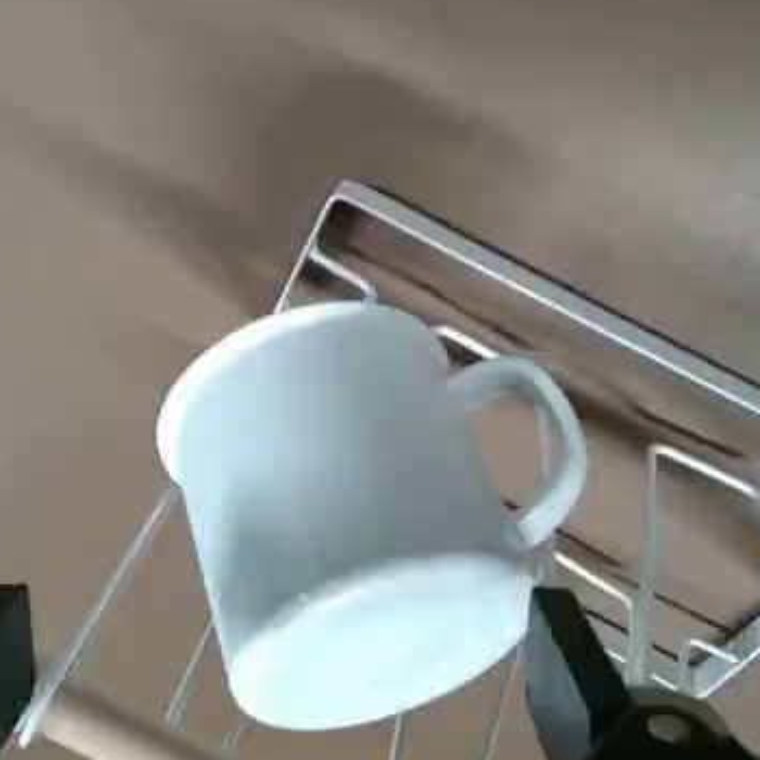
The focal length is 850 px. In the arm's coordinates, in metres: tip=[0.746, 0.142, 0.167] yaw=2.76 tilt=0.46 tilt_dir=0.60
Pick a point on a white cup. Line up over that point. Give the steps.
White cup: at (359, 522)
Spot straight below the gripper: (284, 599)
Offset right in the picture ~ 0.011 m
Offset up in the picture ~ 0.011 m
Picture right, in the arm's axes = (cos(yaw), sin(yaw)) = (cos(2.76), sin(2.76)) = (-0.928, 0.372)
Picture up, in the arm's axes = (-sin(yaw), cos(yaw)) = (-0.372, -0.928)
Move = offset right * picture right + offset up * picture up = 0.011 * (-0.928, 0.372) + 0.011 * (-0.372, -0.928) = (-0.014, -0.006) m
Target = tip + move = (0.746, 0.142) + (-0.014, -0.006) = (0.732, 0.136) m
Length of the move = sqrt((-0.014)**2 + (-0.006)**2) = 0.015 m
Already lined up (within 0.02 m)? 0.015 < 0.02, so yes
